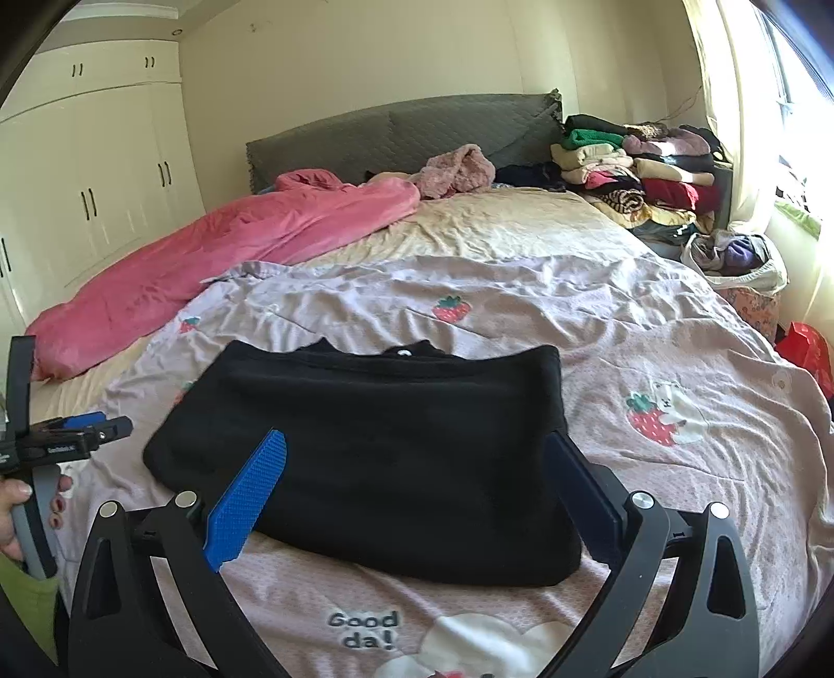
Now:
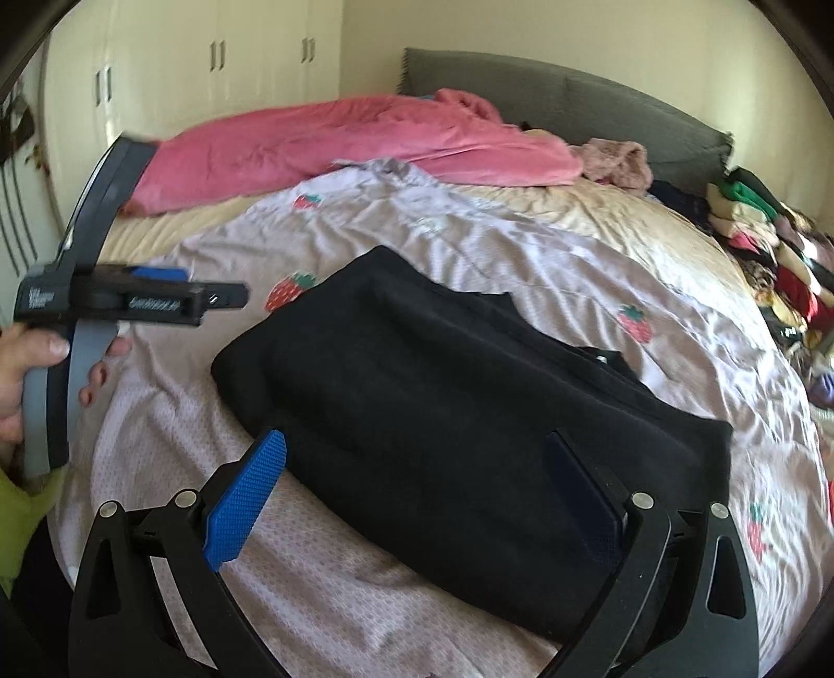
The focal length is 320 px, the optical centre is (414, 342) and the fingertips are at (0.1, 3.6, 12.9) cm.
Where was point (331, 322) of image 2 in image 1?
[204, 405]
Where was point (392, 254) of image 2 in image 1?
[241, 344]
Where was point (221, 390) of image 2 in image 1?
[154, 474]
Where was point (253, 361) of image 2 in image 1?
[164, 449]
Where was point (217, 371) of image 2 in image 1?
[146, 460]
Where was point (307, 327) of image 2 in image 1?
[191, 415]
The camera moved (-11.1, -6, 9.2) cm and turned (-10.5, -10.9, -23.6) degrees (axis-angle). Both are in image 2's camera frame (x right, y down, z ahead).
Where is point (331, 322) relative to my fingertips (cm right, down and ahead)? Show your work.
Same point in image 1: (204, 405)
Lens distortion: too large to triangulate
Depth by eye ~ 25.6 cm
Right of the camera ~ -6.8 cm
Down from the camera ~ -1.7 cm
From the fingertips = (right, down, depth) - fingertips = (-6.8, -1.7, 25.6) - (0.1, 3.6, 12.9) = (-6.9, -5.3, 12.7) cm
Between the fingers? no
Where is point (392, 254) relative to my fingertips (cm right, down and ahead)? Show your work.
Same point in image 1: (241, 344)
Lens distortion: too large to triangulate
Depth by eye ~ 32.6 cm
Right of the camera ~ -2.4 cm
Down from the camera ~ -9.2 cm
From the fingertips = (right, down, depth) - fingertips = (-2.4, -9.2, 32.6) - (0.1, 3.6, 12.9) = (-2.5, -12.8, 19.7) cm
Between the fingers? no
